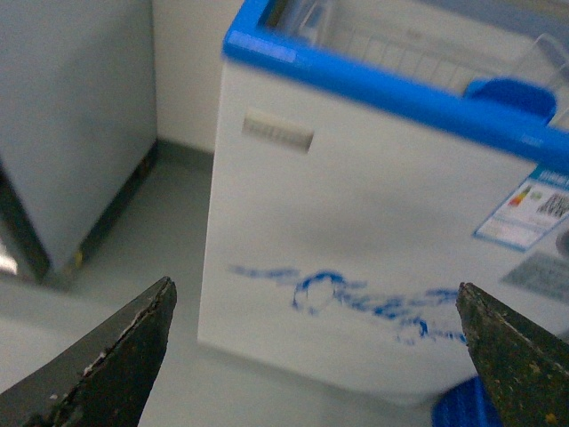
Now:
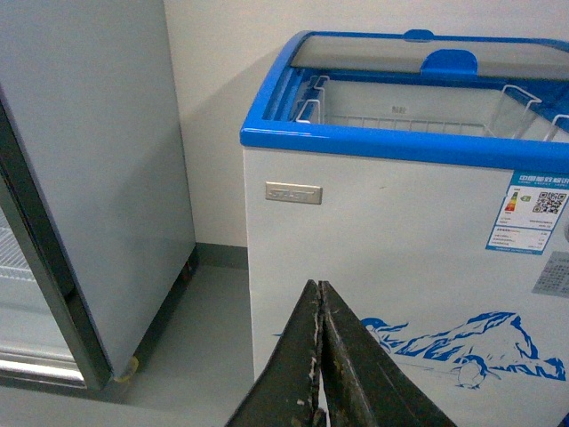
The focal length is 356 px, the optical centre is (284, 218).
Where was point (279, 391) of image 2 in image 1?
on the gripper
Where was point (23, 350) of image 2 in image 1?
out of view
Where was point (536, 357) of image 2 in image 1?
hidden
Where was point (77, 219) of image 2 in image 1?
out of view
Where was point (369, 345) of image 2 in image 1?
on the gripper
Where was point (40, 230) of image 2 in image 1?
out of view
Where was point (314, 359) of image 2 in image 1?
on the gripper
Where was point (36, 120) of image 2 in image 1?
out of view
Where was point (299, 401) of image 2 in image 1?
on the gripper
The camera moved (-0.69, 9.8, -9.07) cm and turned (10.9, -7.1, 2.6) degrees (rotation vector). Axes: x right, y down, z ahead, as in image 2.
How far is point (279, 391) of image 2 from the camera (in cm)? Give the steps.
In image 1: it moves with the camera, so can't triangulate
Depth by eye ≈ 6.1 cm
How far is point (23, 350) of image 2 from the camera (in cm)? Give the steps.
In image 1: out of view, so can't triangulate
Depth by eye ≈ 77.4 cm
